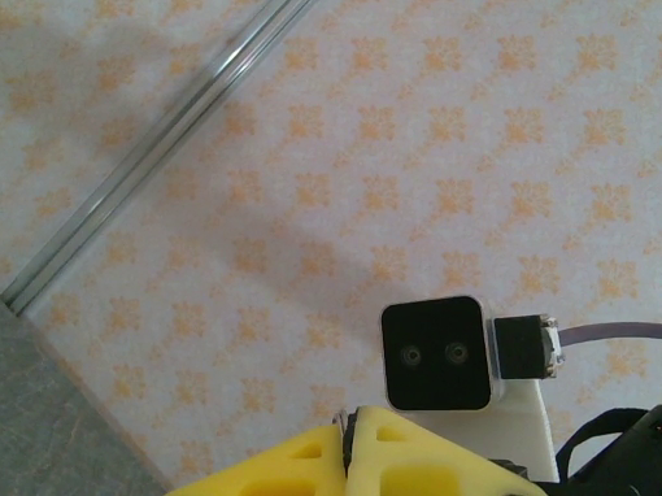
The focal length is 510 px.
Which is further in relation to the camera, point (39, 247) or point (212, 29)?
point (39, 247)

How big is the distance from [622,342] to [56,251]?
2.472 ft

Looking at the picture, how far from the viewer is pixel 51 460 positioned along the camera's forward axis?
0.554m

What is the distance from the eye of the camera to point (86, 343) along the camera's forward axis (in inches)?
28.82

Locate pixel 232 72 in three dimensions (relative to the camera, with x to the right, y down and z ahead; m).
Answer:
(-0.132, -0.237, 0.691)

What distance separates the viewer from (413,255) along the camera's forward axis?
2.159 ft

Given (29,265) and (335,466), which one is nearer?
(335,466)

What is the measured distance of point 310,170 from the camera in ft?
2.251

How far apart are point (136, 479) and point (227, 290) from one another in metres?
0.258

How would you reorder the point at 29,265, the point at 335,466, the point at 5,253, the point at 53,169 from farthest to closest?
the point at 29,265, the point at 5,253, the point at 53,169, the point at 335,466

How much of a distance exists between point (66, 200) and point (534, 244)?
60.7 centimetres

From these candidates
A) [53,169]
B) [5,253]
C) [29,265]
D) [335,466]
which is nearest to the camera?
[335,466]

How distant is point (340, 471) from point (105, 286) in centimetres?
73.3

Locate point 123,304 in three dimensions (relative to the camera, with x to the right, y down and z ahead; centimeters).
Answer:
(-29.2, 8.0, 72.4)

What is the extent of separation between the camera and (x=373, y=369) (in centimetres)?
66.0

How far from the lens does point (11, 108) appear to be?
50.8 centimetres

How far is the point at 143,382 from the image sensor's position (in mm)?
714

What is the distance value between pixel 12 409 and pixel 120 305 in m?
0.193

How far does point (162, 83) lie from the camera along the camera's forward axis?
0.643 meters

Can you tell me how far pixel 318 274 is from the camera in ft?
2.224

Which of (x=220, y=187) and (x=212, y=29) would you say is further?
(x=220, y=187)

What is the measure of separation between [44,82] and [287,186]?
0.985 feet

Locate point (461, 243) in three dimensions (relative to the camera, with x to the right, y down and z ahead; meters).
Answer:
(0.167, -0.006, 0.648)
